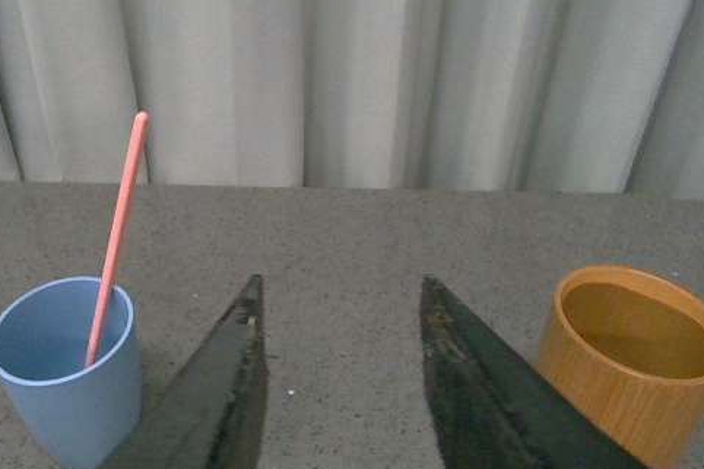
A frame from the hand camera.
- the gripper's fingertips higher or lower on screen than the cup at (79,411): higher
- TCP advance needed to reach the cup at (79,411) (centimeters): 12.5
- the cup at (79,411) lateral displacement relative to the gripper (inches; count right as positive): -4.6
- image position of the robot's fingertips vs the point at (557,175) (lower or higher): lower
